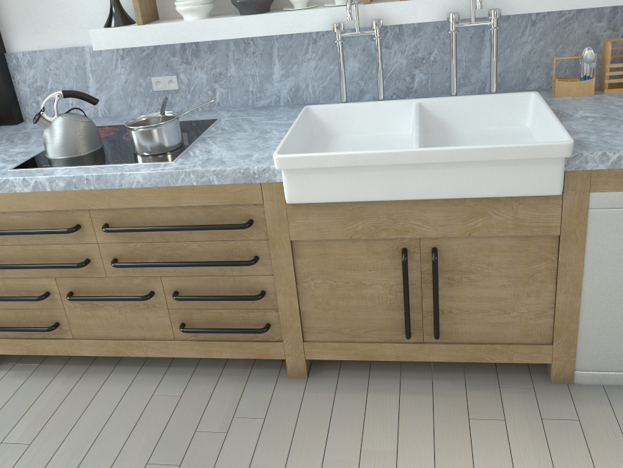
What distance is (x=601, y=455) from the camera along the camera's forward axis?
2159mm

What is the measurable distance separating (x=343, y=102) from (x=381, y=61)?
25cm

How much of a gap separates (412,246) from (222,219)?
0.74m

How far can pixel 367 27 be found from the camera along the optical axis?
2719 mm

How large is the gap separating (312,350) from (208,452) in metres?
0.58

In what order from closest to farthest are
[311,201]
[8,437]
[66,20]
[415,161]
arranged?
[415,161] < [311,201] < [8,437] < [66,20]

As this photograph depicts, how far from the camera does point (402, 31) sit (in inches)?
114

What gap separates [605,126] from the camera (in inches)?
90.8

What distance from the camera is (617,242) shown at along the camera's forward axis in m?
2.21

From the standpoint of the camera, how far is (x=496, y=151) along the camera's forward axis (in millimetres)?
2081

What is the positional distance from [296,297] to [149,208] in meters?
0.68

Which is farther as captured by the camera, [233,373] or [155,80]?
[155,80]

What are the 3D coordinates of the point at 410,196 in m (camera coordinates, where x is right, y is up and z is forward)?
(0.35, 0.13, 2.23)

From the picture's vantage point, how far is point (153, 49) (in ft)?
10.2

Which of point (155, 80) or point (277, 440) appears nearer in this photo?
point (277, 440)

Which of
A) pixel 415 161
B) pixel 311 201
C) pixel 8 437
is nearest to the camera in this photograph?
pixel 415 161

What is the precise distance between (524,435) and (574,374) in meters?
0.37

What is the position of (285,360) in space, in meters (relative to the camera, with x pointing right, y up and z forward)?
(-0.12, -0.57, 2.82)

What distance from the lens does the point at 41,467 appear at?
237 cm

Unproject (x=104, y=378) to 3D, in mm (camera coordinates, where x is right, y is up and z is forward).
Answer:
(-934, -652, 2828)

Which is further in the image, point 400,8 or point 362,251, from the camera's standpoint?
point 400,8

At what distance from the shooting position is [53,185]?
2.47 metres

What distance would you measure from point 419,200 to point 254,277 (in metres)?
0.74
